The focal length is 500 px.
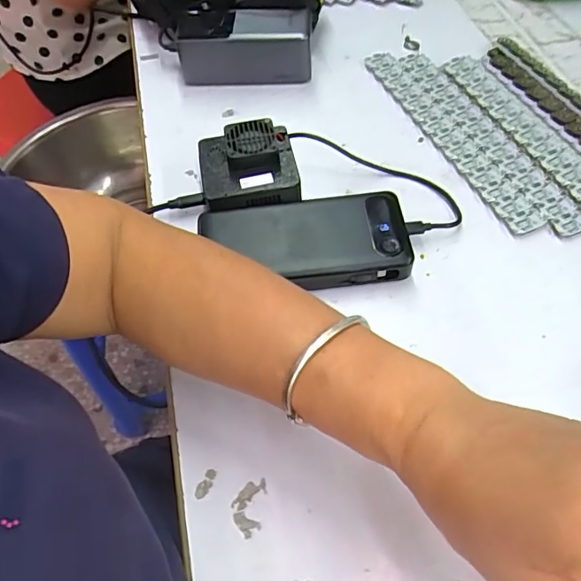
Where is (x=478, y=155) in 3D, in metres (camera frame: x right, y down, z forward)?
(0.166, -0.119, 0.439)

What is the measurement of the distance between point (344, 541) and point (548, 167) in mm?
342

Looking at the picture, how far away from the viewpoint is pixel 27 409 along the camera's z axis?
0.673 ft

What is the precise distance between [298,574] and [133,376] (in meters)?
0.983

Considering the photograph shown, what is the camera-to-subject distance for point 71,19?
75.6 centimetres

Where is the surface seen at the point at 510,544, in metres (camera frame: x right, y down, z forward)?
(0.077, 0.089, 0.174)

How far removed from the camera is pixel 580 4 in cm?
56.1

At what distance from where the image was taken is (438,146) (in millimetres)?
455

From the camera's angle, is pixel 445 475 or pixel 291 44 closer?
pixel 445 475

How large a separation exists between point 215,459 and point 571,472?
0.207 meters

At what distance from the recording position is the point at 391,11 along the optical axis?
0.587 meters

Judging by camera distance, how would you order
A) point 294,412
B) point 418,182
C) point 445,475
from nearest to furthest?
point 445,475 < point 294,412 < point 418,182

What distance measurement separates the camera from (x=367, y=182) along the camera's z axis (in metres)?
0.437

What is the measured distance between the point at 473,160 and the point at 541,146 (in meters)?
0.060

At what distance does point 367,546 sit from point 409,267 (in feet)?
0.609

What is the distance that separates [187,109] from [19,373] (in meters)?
0.366

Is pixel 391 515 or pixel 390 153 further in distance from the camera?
pixel 390 153

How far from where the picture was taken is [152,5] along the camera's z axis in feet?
1.818

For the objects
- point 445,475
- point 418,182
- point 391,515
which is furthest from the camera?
point 418,182

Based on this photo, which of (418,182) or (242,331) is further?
(418,182)

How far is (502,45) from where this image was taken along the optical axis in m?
0.532

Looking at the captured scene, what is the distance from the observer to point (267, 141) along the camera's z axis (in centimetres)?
40.2

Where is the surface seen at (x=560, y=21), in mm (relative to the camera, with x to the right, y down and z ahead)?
(297, -296, 549)
